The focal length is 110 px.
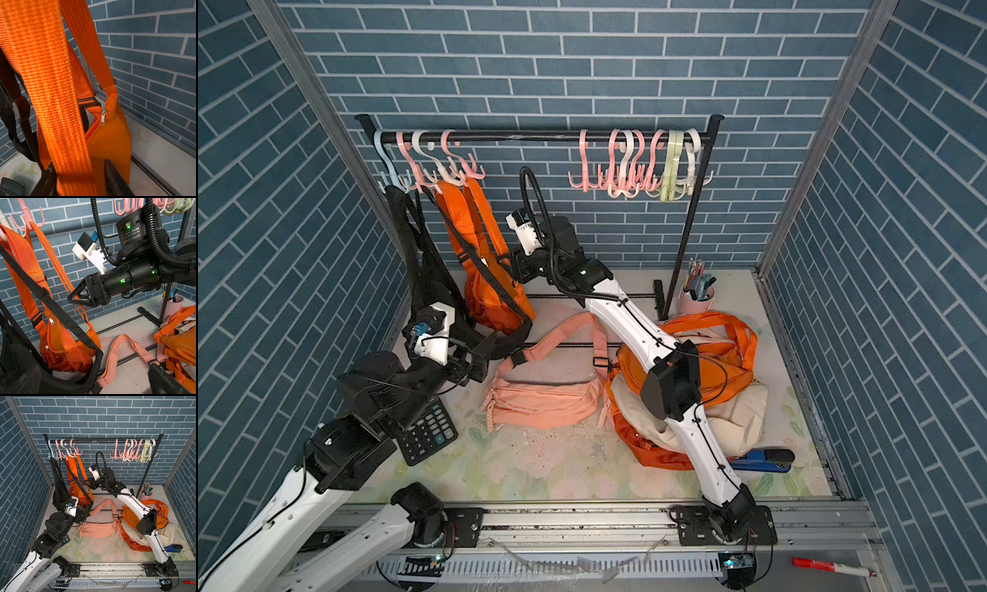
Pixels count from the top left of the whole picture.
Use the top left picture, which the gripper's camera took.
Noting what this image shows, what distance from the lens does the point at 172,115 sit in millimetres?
389

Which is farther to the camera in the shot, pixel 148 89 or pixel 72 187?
pixel 148 89

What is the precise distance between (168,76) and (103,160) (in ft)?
0.862

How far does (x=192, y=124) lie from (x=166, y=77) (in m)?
0.145

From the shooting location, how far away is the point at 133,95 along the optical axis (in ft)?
1.523

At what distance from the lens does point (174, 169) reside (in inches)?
13.99

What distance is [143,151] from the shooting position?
39.8 cm

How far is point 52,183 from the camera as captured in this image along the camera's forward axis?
0.225ft

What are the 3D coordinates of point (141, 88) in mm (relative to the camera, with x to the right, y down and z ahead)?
(144, -31, 419)

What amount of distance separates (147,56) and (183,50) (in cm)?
7.8

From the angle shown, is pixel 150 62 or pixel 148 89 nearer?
pixel 150 62

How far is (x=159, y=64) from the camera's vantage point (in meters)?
0.330

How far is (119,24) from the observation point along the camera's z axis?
344 millimetres

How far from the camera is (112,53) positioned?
42.3 cm

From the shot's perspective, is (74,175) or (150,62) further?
(150,62)

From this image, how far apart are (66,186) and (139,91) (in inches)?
15.92

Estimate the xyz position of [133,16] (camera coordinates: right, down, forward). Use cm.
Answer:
(8.6, -19.2, 30.8)
